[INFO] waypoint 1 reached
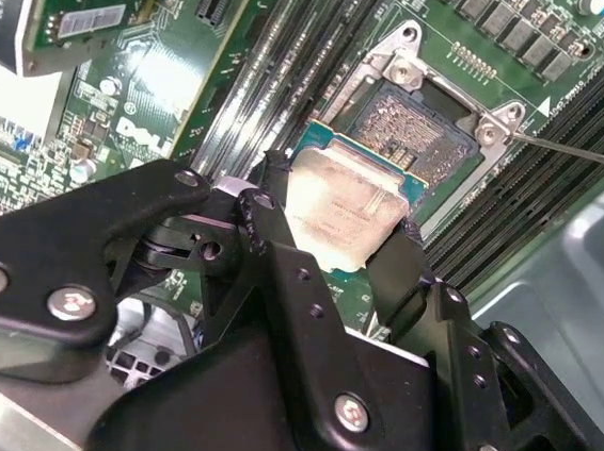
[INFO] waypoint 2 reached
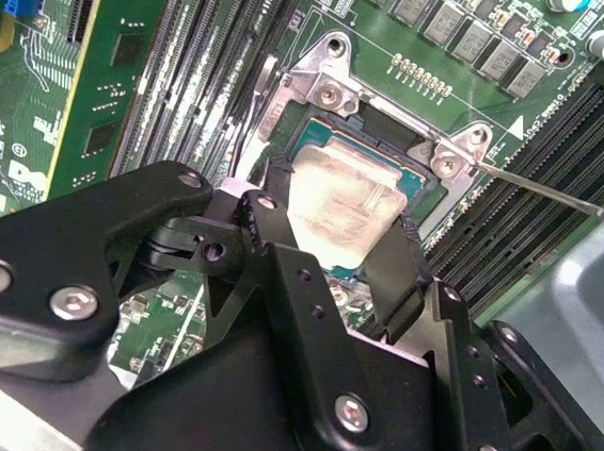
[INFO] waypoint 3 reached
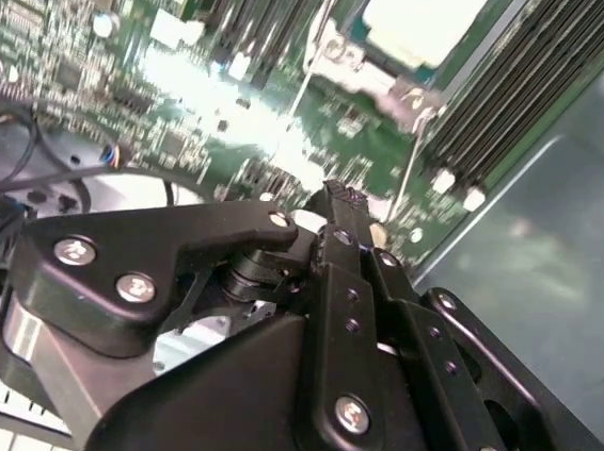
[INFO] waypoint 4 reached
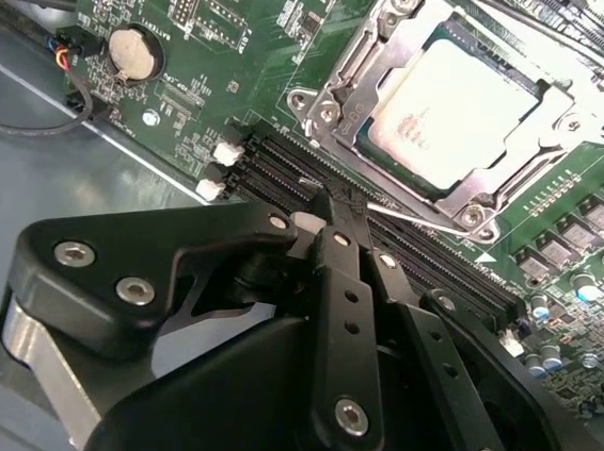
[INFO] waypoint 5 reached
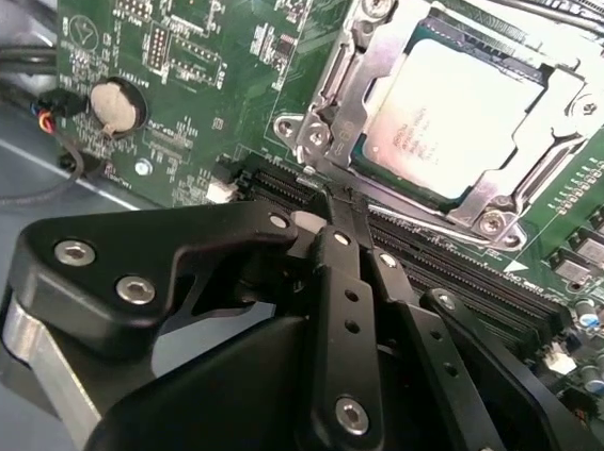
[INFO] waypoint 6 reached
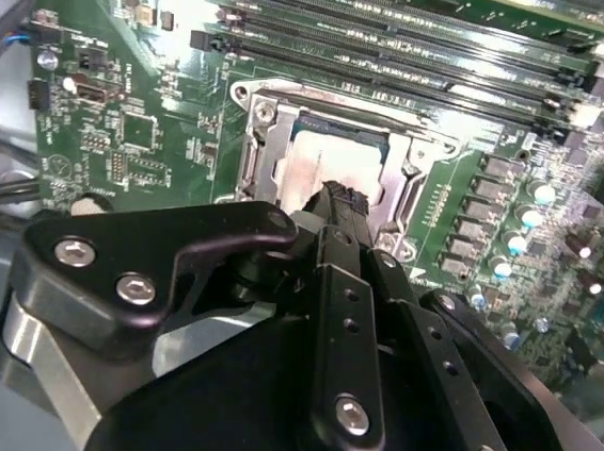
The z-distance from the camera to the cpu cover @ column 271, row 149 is 7.4 inches.
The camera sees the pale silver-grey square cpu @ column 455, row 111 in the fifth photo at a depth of 5.1 inches.
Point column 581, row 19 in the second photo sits 4.8 inches from the camera.
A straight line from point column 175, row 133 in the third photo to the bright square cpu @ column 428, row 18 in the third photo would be 5.3 inches long.
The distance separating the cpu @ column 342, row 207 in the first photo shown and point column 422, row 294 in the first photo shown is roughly 1.6 inches.
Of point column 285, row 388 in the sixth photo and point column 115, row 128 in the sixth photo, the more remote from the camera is point column 115, row 128 in the sixth photo.
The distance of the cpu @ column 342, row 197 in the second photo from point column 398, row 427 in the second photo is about 3.5 inches.
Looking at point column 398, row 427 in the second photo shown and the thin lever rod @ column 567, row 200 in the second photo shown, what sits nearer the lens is point column 398, row 427 in the second photo shown.
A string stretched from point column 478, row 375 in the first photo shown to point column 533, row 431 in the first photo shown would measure 0.8 inches.
